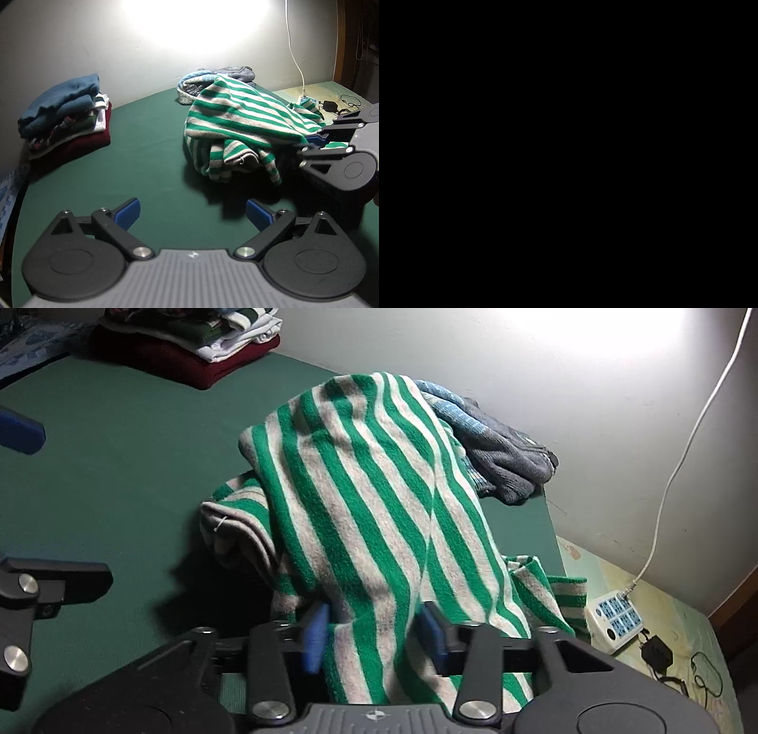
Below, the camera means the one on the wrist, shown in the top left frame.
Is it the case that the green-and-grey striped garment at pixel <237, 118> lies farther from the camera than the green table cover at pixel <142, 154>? No.
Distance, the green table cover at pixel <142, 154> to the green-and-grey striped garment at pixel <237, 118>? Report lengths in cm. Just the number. 21.9
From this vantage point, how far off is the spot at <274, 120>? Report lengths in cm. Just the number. 19.3
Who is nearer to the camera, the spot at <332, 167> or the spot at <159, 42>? spot at <332, 167>
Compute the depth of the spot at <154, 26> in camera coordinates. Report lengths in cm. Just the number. 45.5
